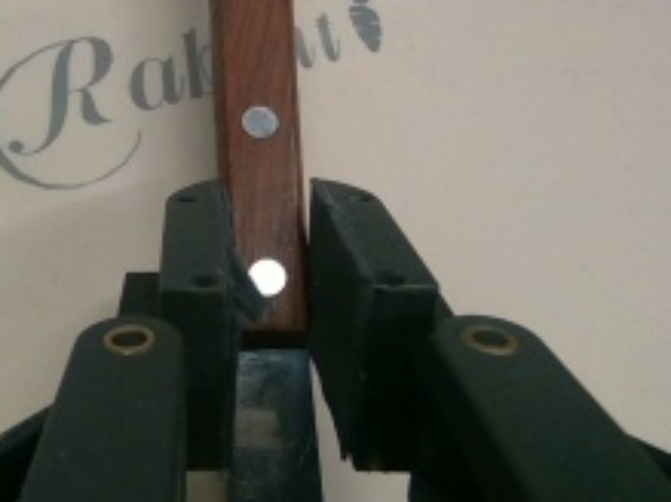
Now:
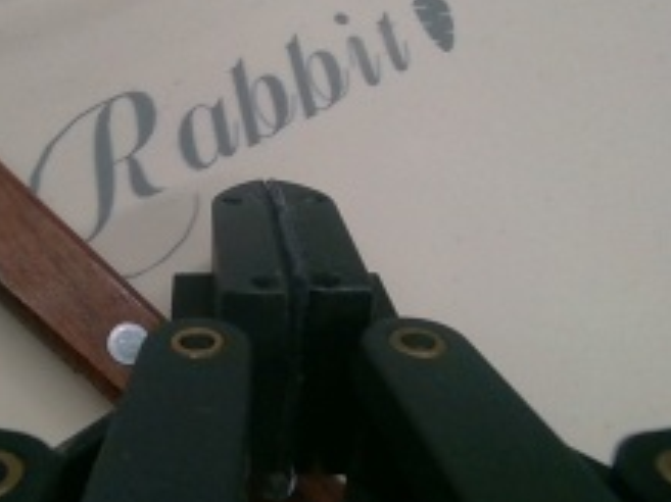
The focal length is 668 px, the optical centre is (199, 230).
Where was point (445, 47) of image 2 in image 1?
[373, 49]
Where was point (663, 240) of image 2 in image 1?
[543, 231]
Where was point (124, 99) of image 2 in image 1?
[84, 42]
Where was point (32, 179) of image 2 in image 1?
out of view
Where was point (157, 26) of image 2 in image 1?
out of view
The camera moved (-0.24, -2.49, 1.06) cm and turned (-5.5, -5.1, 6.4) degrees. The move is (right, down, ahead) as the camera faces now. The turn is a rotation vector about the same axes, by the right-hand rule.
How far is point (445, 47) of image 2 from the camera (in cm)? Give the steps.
Same point in image 1: (373, 49)
Lens distortion: small
Corrected for the turn = (373, 49) rotated by (5.5, 5.1, -6.4) degrees = (419, -51)
Disparity in y = -51 - 47 = -98 px
Pixels from centre = -51 - 230 = -281 px
Depth = (focal length * move down - pixels from centre * move ahead) / disparity = (668 * (-2.49) - (-281) * 1.06) / (-98) = (-1663.32 - (-297.86)) / (-98) = -1365.46 / (-98) = 13.9 cm
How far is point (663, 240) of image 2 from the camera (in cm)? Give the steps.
Same point in image 1: (543, 231)
Lens distortion: small
Corrected for the turn = (543, 231) rotated by (5.5, 5.1, -6.4) degrees = (619, 121)
Disparity in y = 121 - 240 = -119 px
Pixels from centre = 121 - 230 = -109 px
Depth = (focal length * move down - pixels from centre * move ahead) / disparity = (668 * (-2.49) - (-109) * 1.06) / (-119) = (-1663.32 - (-115.54)) / (-119) = -1547.78 / (-119) = 13.0 cm
